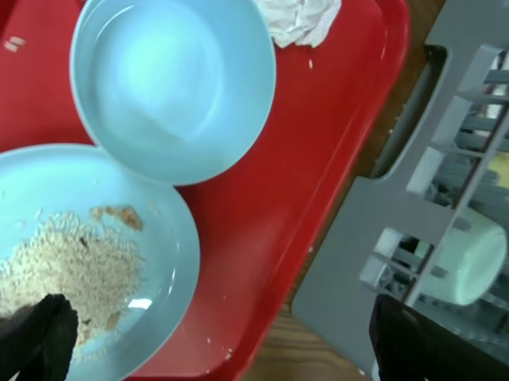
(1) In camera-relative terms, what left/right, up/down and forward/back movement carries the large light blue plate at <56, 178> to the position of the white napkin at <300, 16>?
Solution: 158 mm to the right / 118 mm up / 39 mm forward
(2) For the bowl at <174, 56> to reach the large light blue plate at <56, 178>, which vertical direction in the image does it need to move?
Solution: Down
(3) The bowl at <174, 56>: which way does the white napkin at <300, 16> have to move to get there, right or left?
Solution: Left
